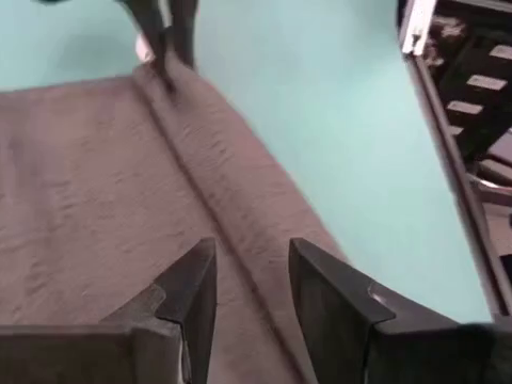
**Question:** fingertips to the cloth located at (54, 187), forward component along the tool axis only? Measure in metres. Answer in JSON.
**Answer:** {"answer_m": 0.094}

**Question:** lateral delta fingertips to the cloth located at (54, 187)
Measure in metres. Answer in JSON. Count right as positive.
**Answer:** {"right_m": -0.107}

